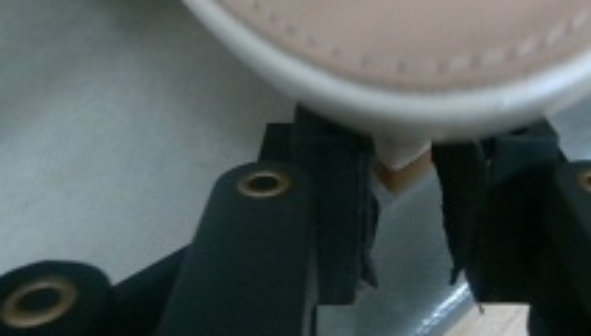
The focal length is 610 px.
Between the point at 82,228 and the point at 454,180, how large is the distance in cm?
10.1

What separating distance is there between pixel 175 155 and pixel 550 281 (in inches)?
3.95

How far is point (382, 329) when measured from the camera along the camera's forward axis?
0.140 metres

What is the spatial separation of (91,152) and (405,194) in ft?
0.265

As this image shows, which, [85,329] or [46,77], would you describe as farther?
[46,77]

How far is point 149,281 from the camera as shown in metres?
0.074

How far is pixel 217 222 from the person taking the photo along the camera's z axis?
0.239ft

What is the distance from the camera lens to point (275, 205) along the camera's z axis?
0.075 meters

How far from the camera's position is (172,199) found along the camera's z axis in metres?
0.151

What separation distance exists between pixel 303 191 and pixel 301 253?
0.039 ft

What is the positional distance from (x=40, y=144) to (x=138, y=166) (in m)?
0.029

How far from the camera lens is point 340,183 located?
8.6 cm

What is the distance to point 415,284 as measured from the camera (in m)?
0.134

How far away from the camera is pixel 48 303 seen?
6.7cm

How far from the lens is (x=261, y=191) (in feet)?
0.265

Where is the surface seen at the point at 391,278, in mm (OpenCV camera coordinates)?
(21, 24, 134)

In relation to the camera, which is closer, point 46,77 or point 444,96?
point 444,96

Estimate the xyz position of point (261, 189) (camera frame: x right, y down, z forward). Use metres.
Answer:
(-0.004, 0.003, 0.081)

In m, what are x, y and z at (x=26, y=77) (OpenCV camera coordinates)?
(-0.072, -0.025, 0.170)
